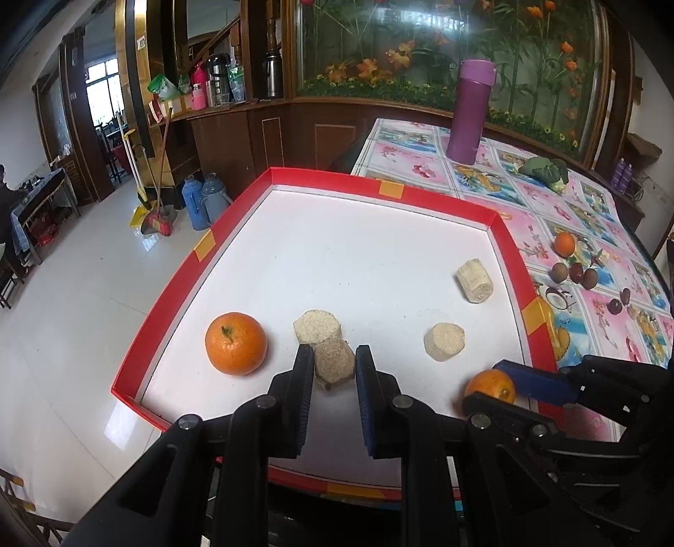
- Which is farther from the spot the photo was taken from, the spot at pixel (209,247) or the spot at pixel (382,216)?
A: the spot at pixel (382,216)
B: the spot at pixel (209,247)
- A: the spot at pixel (382,216)
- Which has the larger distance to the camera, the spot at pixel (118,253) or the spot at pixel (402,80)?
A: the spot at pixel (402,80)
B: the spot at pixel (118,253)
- B: the spot at pixel (118,253)
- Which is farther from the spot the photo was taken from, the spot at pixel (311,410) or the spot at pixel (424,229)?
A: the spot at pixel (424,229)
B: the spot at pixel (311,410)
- A: the spot at pixel (424,229)
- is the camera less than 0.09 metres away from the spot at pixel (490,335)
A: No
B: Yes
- A: No
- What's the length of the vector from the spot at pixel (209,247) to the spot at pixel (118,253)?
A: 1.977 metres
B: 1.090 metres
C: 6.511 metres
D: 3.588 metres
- A: 1.977 metres
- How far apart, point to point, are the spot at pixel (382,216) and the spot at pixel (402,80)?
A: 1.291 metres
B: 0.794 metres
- A: 1.291 metres
